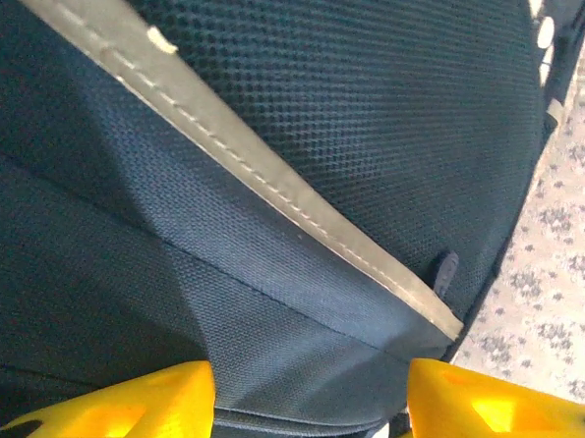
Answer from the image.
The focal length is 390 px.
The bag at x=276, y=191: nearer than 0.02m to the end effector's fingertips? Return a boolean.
False

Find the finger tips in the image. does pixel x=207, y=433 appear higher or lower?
Lower

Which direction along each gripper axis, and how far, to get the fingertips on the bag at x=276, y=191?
Left 0.007m, up 0.046m, forward 0.007m

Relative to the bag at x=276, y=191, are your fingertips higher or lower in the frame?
Lower

